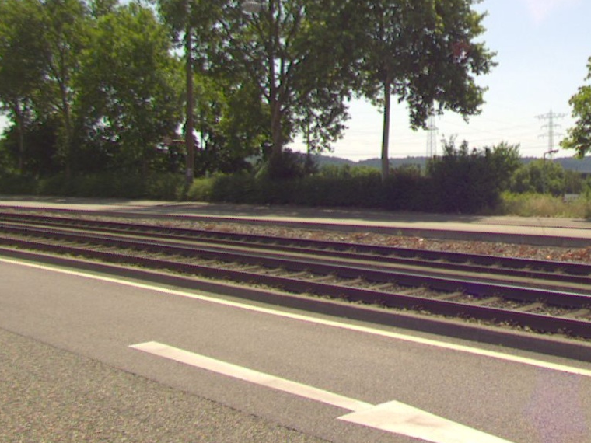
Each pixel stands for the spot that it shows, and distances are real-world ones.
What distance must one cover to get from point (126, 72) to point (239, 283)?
43618mm

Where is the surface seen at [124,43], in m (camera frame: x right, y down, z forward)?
(-10.75, -11.26, 53.01)

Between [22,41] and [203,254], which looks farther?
[22,41]

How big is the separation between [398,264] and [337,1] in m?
24.6

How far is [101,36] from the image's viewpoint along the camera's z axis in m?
52.9

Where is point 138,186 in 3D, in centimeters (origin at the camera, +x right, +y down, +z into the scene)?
(-989, -229, 5358)

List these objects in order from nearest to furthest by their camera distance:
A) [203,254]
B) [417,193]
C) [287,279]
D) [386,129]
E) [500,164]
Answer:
[287,279] < [203,254] < [500,164] < [417,193] < [386,129]

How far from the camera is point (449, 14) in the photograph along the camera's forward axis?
109 feet

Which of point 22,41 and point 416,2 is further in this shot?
point 22,41

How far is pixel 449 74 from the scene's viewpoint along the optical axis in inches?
1338

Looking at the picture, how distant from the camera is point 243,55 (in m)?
41.0

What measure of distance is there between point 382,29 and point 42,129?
4023cm

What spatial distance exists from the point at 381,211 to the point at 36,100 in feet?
124

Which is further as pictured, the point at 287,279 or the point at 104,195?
the point at 104,195

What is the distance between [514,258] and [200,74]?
36.0 m

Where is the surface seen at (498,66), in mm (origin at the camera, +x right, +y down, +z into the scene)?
(9424, -7026, 35025)

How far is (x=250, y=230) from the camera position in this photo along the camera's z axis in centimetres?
2157

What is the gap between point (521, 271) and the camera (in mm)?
11383

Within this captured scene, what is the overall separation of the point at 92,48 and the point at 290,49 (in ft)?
70.2

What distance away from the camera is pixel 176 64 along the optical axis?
57609mm

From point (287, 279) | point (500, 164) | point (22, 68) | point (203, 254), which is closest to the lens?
point (287, 279)

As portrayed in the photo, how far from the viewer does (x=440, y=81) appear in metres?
34.0

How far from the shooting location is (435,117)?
40.5m
